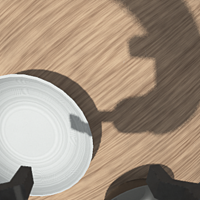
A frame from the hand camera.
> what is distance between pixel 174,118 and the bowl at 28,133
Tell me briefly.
Somewhere around 9.0 in.
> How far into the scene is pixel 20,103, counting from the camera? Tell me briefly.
Roughly 8.1 in from the viewpoint.
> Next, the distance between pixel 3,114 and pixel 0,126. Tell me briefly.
Around 0.8 in, point to point.
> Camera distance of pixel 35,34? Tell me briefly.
About 7.5 in from the camera.
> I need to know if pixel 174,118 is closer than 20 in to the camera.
Yes.
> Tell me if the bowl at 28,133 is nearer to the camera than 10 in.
Yes.
